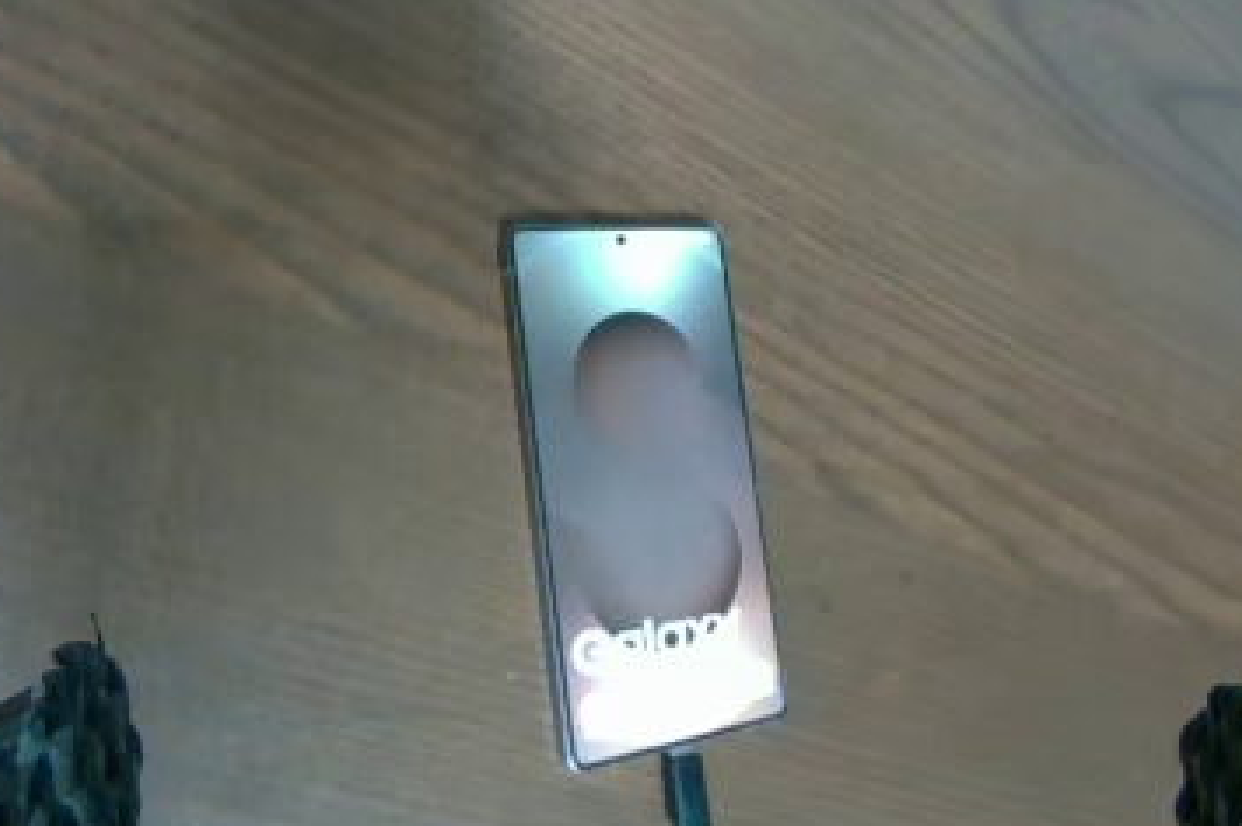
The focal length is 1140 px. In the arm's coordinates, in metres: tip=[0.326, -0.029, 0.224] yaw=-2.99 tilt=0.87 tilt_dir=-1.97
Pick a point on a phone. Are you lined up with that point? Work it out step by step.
Phone: pixel (617, 288)
Where the gripper would land if lowered straight down: (192, 670)
Error right in the picture ≈ 0.112 m
Error up in the picture ≈ 0.116 m
Picture right, in the arm's axes = (cos(yaw), sin(yaw)) = (cos(-2.99), sin(-2.99)) = (-0.989, -0.151)
Picture up, in the arm's axes = (-sin(yaw), cos(yaw)) = (0.151, -0.989)
Move = error right × picture right + error up × picture up = 0.112 × (-0.989, -0.151) + 0.116 × (0.151, -0.989) = (-0.093, -0.132) m
Goal = tip + move = (0.326, -0.029) + (-0.093, -0.132) = (0.233, -0.161) m
Length of the move = √((-0.093)² + (-0.132)²) = 0.161 m
Lined up (within 0.02 m)? 0.161 ≥ 0.02, so no
